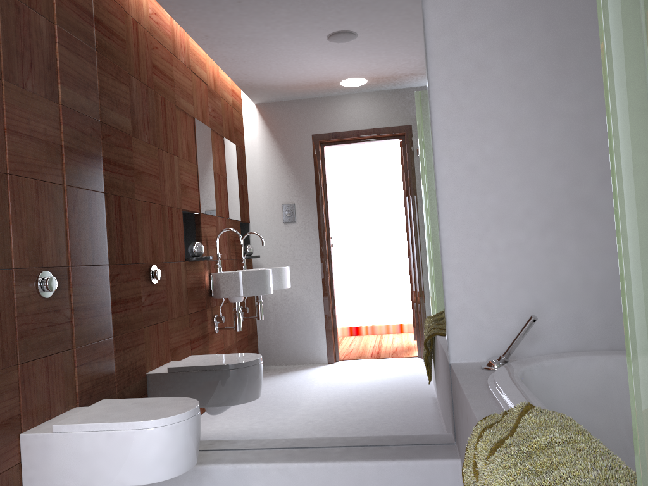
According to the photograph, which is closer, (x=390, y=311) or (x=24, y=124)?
(x=24, y=124)

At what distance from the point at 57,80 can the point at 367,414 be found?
1822mm

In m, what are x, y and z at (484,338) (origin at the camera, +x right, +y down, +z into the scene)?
(0.65, 0.39, 2.28)

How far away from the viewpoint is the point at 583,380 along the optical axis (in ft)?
6.79

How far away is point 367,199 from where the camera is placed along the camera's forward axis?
91.7 inches

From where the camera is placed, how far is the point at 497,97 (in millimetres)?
2290

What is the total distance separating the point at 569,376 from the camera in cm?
207

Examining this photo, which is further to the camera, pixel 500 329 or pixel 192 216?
pixel 192 216

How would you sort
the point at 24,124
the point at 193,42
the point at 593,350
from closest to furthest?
1. the point at 24,124
2. the point at 593,350
3. the point at 193,42

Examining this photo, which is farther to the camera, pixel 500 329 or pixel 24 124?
pixel 500 329

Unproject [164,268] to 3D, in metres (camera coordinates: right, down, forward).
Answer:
(-0.69, 0.11, 2.44)

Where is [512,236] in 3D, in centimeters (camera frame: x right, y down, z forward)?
(76, -3, 227)

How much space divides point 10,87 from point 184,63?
2.45 feet

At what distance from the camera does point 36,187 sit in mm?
2015

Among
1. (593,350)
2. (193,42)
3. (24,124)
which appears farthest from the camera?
(193,42)

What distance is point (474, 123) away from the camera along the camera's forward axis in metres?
2.30

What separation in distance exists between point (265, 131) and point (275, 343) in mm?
903

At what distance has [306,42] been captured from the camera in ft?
7.79

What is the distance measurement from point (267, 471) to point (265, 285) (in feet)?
2.43

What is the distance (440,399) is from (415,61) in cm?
139

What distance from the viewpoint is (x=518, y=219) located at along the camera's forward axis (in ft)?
7.45

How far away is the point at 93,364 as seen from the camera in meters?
2.29

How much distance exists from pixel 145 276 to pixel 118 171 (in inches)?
18.9
